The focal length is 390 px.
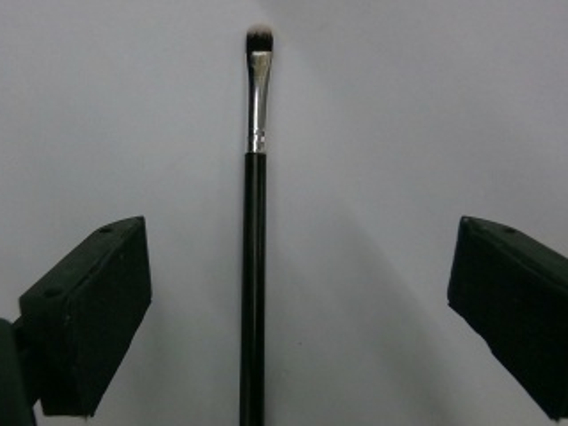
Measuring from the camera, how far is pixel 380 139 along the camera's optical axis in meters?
0.142

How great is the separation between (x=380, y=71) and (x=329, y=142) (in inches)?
1.45

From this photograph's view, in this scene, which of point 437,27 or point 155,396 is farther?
point 437,27

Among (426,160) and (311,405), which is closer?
(311,405)

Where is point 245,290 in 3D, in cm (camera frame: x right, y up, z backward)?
(-1.2, -2.5, -12.2)

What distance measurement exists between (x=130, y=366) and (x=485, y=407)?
112mm

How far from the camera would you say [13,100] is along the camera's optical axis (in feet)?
0.418

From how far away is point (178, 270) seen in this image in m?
0.122

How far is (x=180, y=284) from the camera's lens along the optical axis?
0.122 m

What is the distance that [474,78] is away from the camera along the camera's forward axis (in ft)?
0.505

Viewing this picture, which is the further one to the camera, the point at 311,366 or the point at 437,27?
the point at 437,27

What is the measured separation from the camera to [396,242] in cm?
13.4

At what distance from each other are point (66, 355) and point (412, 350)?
0.104 metres

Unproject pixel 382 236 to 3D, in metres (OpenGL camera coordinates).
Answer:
(0.034, -0.008, -0.134)

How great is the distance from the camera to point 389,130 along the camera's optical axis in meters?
0.144

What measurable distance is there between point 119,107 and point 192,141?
28 millimetres

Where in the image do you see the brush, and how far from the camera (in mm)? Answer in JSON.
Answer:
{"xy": [256, 220], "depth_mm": 127}

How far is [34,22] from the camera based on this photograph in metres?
0.135
